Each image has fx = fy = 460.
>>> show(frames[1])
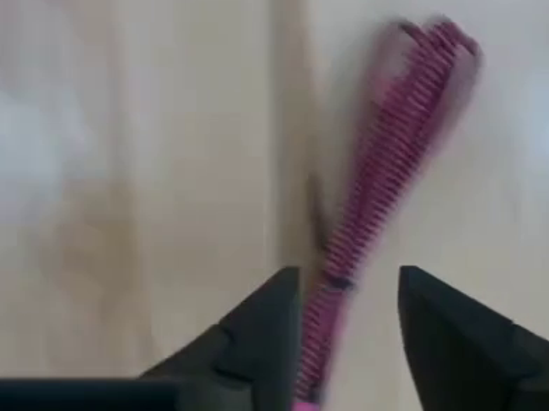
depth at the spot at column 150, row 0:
0.133 meters
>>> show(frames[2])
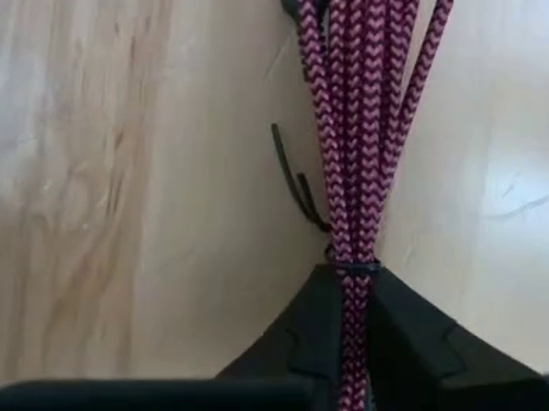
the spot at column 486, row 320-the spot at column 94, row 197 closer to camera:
the spot at column 94, row 197
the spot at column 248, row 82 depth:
0.100 meters
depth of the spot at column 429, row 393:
0.058 meters
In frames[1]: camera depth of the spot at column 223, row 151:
0.142 meters
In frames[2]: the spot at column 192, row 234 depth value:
0.101 meters
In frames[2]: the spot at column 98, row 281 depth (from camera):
0.097 meters
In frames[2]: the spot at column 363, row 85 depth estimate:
0.090 meters
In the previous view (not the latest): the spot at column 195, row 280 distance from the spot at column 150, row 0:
0.084 meters
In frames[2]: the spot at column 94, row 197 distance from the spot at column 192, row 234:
0.021 meters
